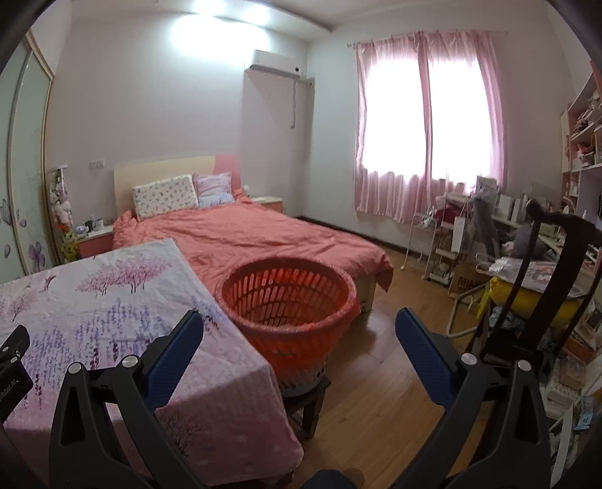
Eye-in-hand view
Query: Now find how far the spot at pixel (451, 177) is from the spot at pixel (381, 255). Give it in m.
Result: 1.26 meters
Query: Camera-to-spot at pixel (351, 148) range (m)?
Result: 2.69 meters
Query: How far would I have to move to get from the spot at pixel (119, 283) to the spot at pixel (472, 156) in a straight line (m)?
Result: 2.43 meters
